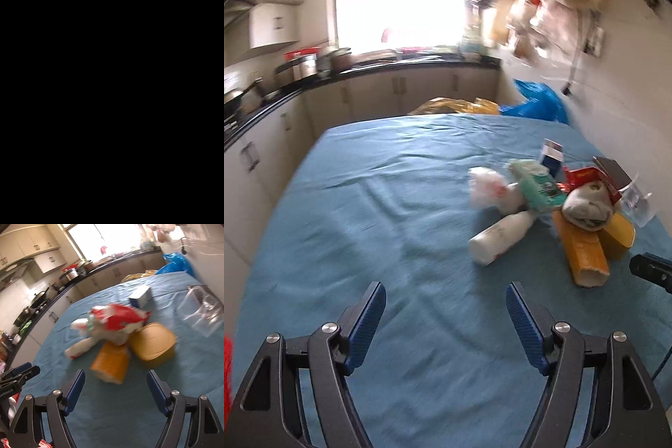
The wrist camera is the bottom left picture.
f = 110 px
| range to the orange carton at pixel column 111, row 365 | 15.9 centimeters. |
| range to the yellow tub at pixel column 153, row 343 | 14.8 centimeters. |
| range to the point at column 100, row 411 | 13.4 centimeters. |
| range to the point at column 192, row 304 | 19.9 centimeters. |
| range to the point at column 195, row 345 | 13.7 centimeters. |
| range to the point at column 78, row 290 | 162.0 centimeters. |
